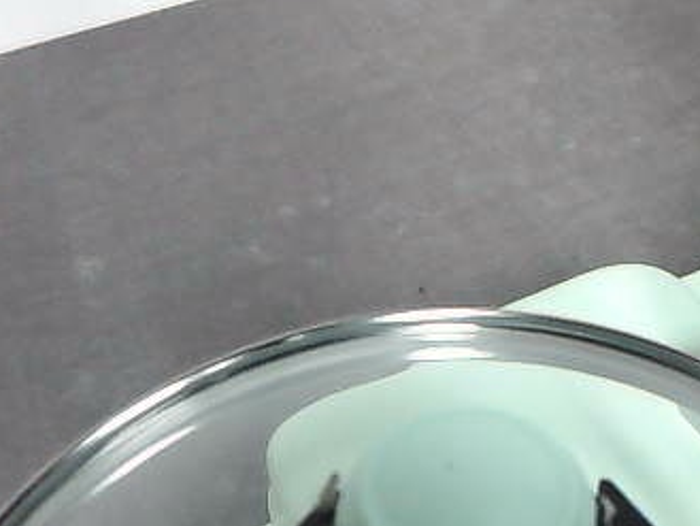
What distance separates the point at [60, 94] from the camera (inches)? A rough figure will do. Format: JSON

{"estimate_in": 23}

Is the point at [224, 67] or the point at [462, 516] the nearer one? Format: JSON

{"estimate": "point at [462, 516]"}

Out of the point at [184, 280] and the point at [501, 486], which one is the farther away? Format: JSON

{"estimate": "point at [184, 280]"}

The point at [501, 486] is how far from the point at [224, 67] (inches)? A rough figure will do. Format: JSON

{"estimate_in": 20}

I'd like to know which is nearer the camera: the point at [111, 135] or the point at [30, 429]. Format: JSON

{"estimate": "point at [30, 429]"}

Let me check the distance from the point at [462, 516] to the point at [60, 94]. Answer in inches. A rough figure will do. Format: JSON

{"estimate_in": 21}

